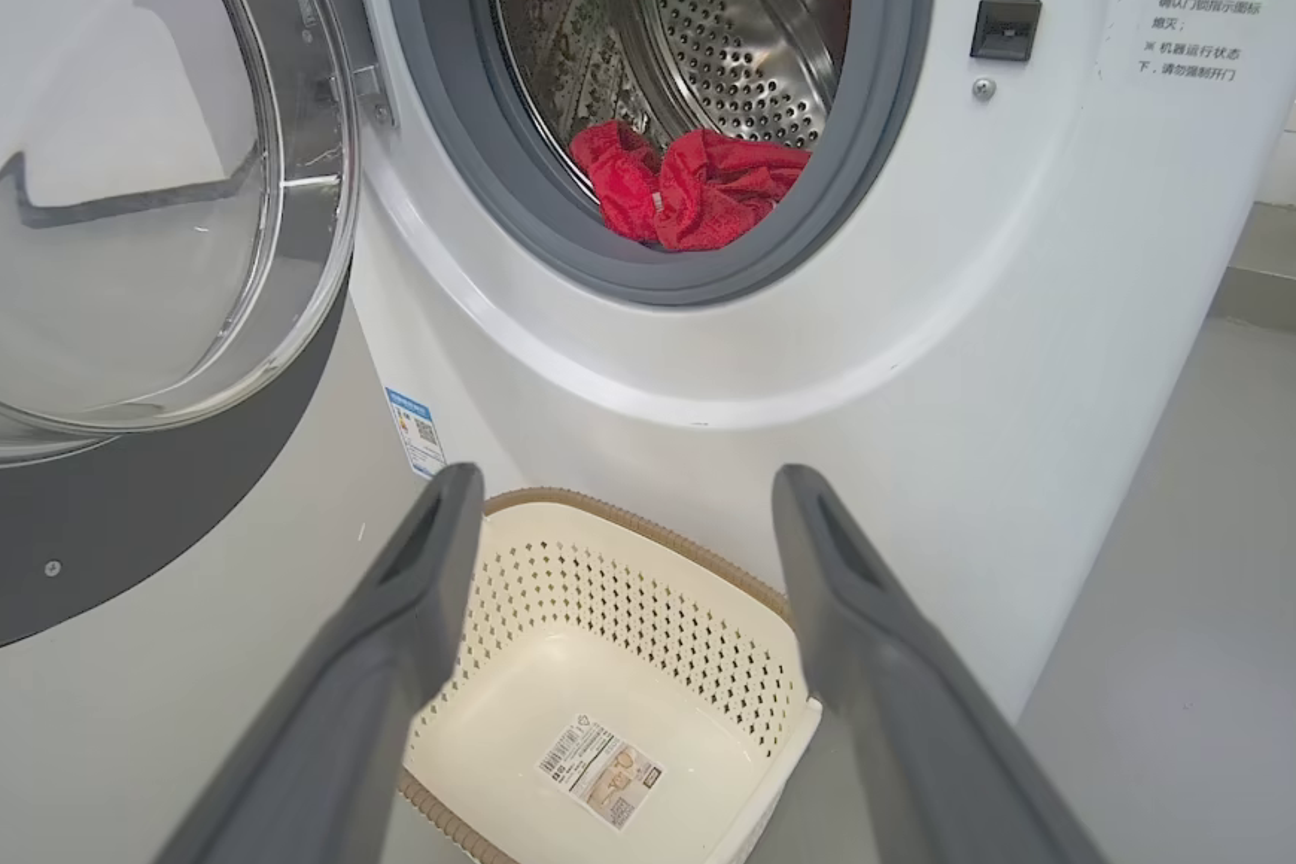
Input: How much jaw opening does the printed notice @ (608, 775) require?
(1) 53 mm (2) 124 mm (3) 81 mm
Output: 1
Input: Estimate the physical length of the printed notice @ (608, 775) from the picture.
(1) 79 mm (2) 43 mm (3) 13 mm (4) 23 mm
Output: 1
